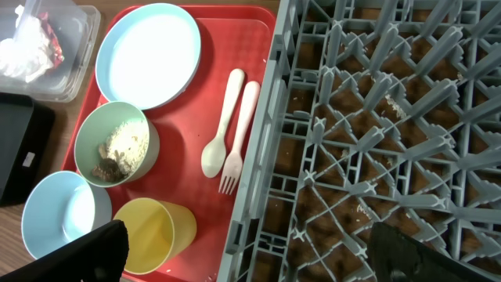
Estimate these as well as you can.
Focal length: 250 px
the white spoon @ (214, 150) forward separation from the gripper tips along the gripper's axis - 9.4 inches
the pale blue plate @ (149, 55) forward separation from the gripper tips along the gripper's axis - 14.3 inches
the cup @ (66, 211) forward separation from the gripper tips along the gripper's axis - 9.1 inches
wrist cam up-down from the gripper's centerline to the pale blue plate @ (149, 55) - Up: 1.0 inches
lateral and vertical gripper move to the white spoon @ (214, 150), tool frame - Left: 1.8 inches, then down: 3.3 inches
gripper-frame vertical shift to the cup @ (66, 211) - Down: 7.3 inches
